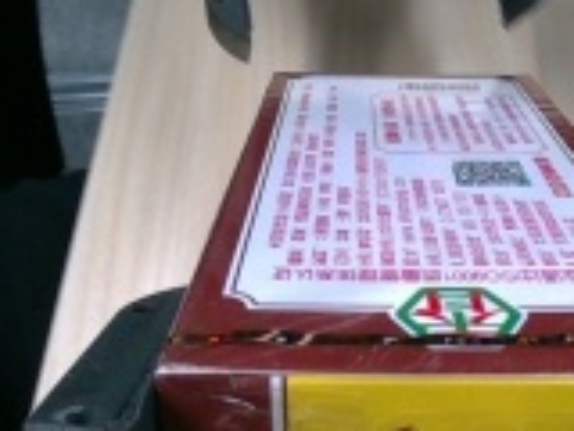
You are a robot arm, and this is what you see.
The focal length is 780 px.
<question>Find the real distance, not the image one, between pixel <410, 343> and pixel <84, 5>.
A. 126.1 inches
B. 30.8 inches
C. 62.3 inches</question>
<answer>C.</answer>
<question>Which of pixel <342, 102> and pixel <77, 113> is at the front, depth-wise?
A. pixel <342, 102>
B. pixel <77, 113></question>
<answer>A.</answer>
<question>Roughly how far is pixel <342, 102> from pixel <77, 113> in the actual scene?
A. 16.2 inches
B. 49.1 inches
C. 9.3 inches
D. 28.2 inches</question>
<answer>B.</answer>
